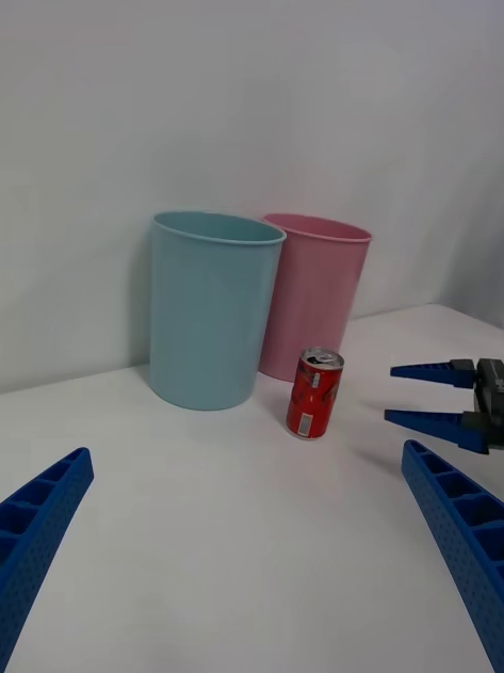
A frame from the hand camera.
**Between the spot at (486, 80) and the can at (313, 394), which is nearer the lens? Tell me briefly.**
The can at (313, 394) is closest.

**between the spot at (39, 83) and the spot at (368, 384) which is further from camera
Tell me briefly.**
It would be the spot at (368, 384).

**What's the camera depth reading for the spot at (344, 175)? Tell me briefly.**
Around 709 millimeters.

